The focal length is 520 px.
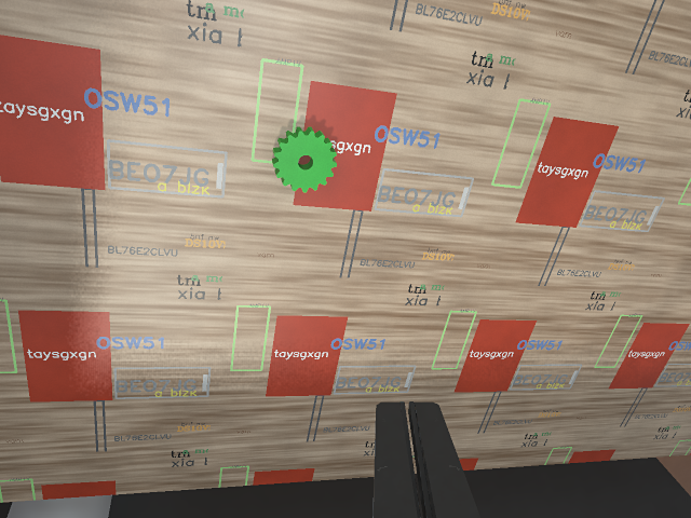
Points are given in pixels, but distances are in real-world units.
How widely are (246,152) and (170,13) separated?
0.281ft

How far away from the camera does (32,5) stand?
0.864 ft

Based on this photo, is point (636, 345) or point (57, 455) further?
point (636, 345)

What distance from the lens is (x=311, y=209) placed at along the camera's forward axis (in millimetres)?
353

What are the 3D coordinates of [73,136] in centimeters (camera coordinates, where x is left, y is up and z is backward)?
(15.4, 7.0, -29.8)

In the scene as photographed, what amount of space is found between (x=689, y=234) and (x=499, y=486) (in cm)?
49.7

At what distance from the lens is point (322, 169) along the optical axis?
330mm

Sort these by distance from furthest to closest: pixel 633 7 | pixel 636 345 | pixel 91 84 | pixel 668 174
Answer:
pixel 636 345 → pixel 668 174 → pixel 633 7 → pixel 91 84

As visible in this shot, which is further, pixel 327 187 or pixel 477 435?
pixel 477 435

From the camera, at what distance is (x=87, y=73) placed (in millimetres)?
284

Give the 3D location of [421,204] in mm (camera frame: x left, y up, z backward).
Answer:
(-54, 39, -370)

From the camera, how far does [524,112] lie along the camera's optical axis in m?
0.35

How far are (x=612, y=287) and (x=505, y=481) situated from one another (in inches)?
18.06

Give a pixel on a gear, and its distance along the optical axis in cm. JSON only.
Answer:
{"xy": [298, 149], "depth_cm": 32.0}

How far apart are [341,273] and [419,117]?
4.84 inches

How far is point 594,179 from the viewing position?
39.2cm

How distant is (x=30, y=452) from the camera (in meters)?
0.40

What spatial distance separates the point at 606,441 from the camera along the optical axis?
1.855 ft
